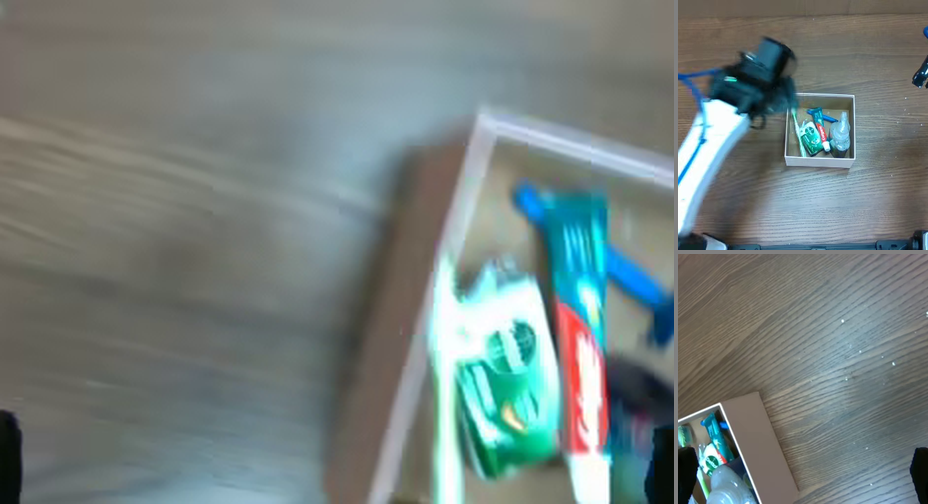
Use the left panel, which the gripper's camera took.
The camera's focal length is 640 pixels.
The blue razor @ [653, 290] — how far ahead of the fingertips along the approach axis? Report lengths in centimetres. around 21.4 cm
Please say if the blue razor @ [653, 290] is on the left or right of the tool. right
